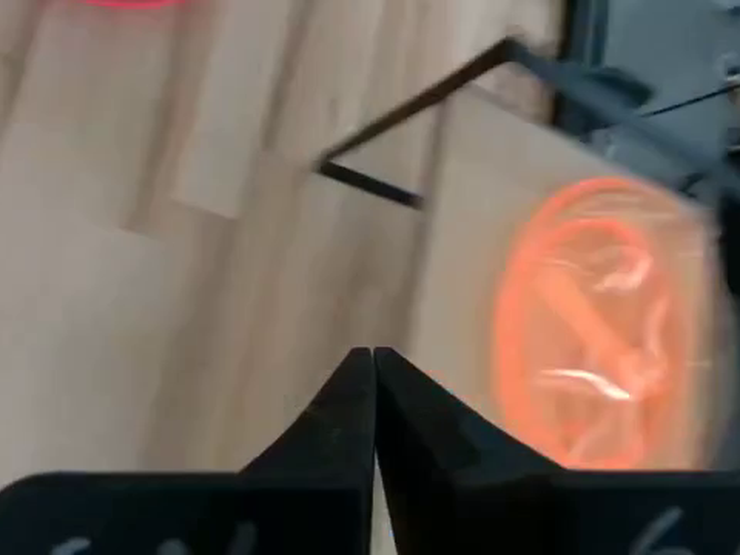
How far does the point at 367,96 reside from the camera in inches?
14.71

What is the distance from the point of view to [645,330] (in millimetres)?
287

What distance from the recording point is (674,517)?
0.122ft

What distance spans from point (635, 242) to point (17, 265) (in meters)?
0.336

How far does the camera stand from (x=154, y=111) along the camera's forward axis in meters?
0.295

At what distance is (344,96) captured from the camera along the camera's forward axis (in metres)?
0.364

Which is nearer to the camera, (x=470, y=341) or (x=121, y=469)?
(x=470, y=341)

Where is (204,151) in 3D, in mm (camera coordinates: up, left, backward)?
(80, 106, -309)

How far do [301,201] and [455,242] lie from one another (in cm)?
15.3

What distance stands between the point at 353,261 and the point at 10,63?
0.779 ft

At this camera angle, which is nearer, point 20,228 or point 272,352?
point 20,228

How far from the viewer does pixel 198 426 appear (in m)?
0.300

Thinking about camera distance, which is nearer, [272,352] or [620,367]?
[620,367]

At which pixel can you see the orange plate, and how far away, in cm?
(605, 333), 26.9 cm

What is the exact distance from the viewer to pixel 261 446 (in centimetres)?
32.1

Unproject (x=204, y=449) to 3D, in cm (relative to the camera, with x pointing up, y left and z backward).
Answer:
(-10.7, 10.4, -30.2)

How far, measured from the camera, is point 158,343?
0.950ft

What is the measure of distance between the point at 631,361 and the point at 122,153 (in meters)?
0.311
